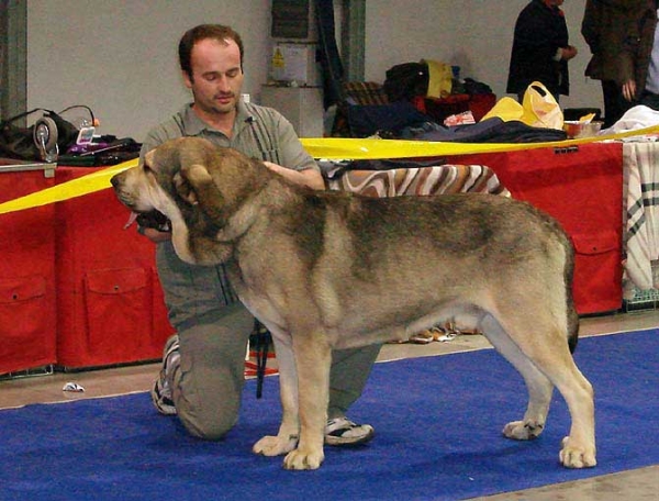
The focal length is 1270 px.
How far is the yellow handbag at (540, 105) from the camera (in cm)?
821.9
